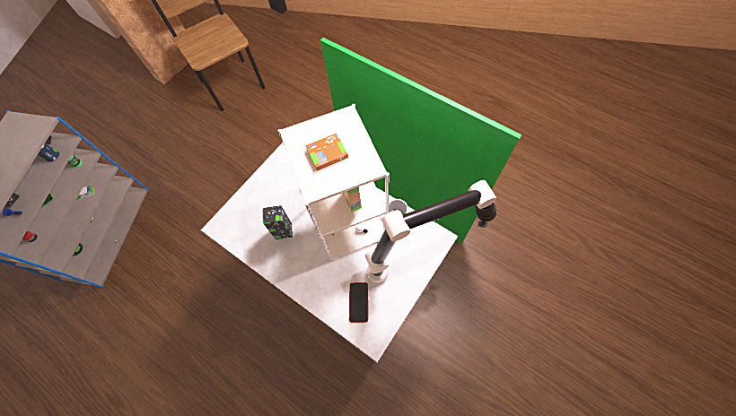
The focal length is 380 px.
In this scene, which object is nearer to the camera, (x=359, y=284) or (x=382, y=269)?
(x=382, y=269)

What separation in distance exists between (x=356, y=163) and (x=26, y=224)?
190.4 centimetres

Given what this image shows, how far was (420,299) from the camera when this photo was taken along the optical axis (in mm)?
2342

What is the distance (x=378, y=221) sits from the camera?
1596 millimetres

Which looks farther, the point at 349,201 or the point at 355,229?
the point at 355,229

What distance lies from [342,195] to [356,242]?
281 millimetres

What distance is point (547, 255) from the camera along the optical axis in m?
2.419

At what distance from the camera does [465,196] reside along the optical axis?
3.966 feet

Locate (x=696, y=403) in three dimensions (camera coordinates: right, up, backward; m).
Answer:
(1.801, -1.068, -2.038)

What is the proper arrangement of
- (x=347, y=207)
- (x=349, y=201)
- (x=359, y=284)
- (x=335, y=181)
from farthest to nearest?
(x=359, y=284)
(x=347, y=207)
(x=349, y=201)
(x=335, y=181)

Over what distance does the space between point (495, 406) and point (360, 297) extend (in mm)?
1212

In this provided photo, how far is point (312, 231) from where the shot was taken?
5.270 feet

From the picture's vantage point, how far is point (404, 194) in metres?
2.397

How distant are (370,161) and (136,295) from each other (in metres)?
2.117

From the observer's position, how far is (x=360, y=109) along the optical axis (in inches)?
75.32

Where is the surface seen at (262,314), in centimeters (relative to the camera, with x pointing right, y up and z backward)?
(-65.6, -66.1, -234.8)

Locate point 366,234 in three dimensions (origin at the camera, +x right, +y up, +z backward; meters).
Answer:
(-0.005, -0.111, -1.575)

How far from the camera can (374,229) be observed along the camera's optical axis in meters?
1.582

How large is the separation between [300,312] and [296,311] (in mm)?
24

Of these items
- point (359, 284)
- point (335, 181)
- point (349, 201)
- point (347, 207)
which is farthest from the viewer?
point (359, 284)

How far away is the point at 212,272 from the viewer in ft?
8.127

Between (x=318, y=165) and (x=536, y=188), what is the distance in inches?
80.03

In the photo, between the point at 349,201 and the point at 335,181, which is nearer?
the point at 335,181
